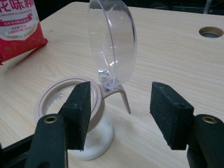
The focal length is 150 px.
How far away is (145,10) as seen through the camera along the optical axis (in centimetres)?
48.1

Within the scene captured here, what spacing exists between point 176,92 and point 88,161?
17.8cm

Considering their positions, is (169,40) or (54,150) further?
(169,40)

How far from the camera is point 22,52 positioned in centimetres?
39.4

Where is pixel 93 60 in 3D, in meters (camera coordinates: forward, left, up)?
(0.358, 0.044, 0.055)

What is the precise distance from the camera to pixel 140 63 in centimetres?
32.5

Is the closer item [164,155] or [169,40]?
[164,155]

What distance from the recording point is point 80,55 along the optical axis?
379mm

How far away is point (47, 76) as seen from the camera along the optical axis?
13.67 inches

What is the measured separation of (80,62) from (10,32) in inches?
6.88

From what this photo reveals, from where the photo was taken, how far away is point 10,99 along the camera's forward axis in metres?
0.316

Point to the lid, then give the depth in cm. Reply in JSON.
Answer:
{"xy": [112, 38], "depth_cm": 10.1}

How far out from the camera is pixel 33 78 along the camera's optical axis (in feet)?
1.154

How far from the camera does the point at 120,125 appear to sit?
0.791ft

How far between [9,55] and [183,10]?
70.46 inches

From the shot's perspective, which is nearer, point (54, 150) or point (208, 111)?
point (54, 150)

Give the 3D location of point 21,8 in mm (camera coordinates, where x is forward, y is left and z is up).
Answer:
(341, 207, 173)
